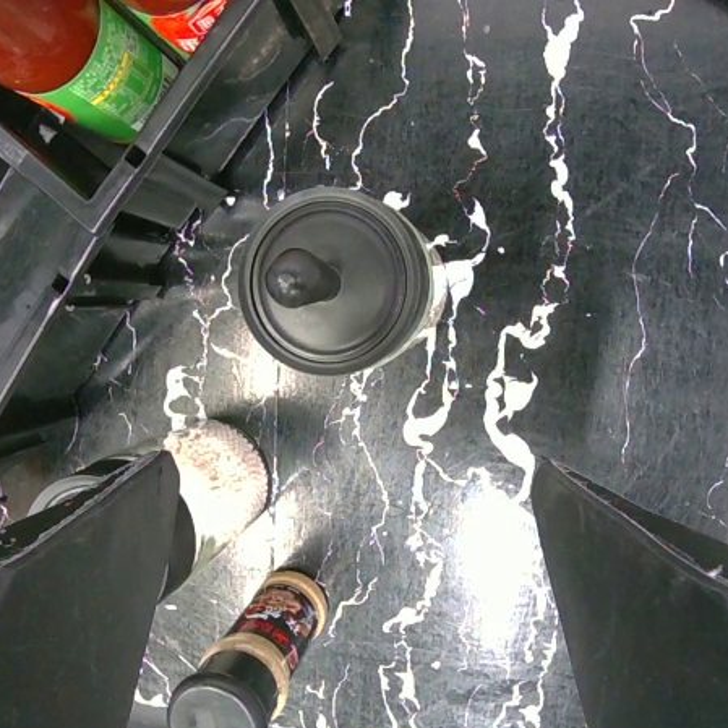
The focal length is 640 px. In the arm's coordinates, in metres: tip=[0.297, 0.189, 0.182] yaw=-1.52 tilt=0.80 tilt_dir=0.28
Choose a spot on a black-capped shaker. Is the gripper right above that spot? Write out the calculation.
Black-capped shaker: at (338, 278)
Going straight down, the gripper lands at: (433, 403)
Offset right in the picture ≈ -0.016 m
Offset up in the picture ≈ 0.051 m
Picture right, in the arm's axes = (cos(yaw), sin(yaw)) = (cos(-1.52), sin(-1.52)) = (0.051, -0.999)
Picture up, in the arm's axes = (-sin(yaw), cos(yaw)) = (0.999, 0.051)
Move = offset right × picture right + offset up × picture up = -0.016 × (0.051, -0.999) + 0.051 × (0.999, 0.051) = (0.050, 0.019) m
Target = tip + move = (0.297, 0.189) + (0.050, 0.019) = (0.347, 0.208) m
Distance to move = √(0.050² + 0.019²) = 0.053 m
Lined up (within 0.02 m)? 0.053 ≥ 0.02, so no
